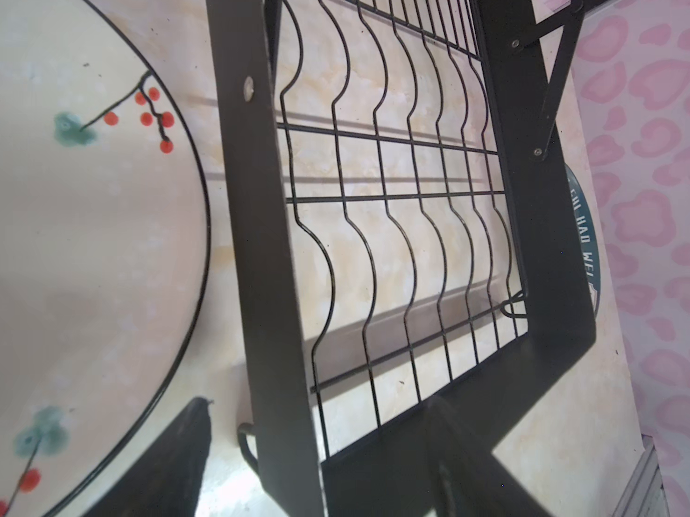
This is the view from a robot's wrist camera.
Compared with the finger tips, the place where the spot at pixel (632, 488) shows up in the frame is lower.
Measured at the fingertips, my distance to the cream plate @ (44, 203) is 12.2cm.
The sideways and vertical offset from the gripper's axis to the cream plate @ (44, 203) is 10.1cm left and 4.5cm up.
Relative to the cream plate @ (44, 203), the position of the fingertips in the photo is lower.
